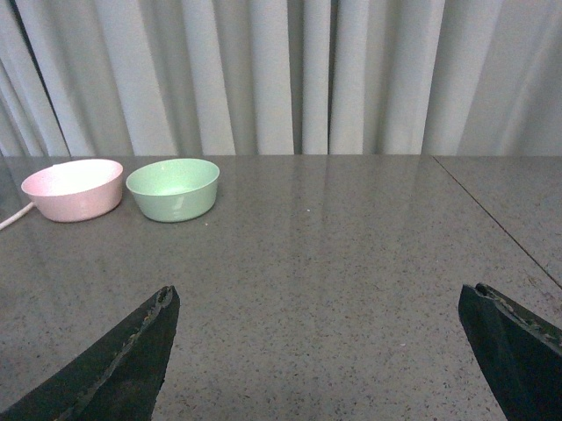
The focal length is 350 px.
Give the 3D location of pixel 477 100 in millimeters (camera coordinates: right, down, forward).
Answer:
(346, -203, 613)

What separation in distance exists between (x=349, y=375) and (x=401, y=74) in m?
0.505

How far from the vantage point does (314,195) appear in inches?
20.07

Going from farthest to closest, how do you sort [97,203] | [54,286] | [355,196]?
[355,196], [97,203], [54,286]

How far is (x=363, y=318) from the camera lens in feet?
0.987

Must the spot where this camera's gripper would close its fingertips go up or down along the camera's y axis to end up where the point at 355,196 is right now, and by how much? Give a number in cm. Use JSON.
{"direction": "up", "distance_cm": 4.8}

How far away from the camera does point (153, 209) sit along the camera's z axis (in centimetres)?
42.3

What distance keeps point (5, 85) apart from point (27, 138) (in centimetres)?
9.4

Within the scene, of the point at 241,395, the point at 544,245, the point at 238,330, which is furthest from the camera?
the point at 544,245

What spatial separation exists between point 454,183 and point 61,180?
22.87 inches

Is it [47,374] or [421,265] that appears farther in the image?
[421,265]

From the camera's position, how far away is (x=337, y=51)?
1.848 ft

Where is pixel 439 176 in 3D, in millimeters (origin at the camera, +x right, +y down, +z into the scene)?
(255, -61, 562)

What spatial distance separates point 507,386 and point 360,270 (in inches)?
10.93

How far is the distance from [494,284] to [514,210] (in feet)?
0.586

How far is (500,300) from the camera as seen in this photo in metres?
0.087

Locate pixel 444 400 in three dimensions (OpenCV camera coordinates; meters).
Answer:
(0.111, 0.127, 0.236)

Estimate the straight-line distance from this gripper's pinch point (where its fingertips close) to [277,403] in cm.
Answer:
17.3

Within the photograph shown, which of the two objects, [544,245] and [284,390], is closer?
[284,390]

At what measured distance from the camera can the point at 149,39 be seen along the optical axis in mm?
561

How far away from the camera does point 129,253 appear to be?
0.388 metres

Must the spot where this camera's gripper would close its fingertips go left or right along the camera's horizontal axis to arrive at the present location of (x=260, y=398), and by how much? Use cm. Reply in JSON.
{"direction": "left", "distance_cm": 2.2}

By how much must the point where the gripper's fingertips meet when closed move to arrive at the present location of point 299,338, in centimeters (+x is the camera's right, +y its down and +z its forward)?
(0.7, 7.9, 18.3)

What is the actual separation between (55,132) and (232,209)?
421 mm

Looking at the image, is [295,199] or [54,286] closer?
[54,286]

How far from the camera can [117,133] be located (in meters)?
0.670

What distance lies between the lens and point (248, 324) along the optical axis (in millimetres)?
297
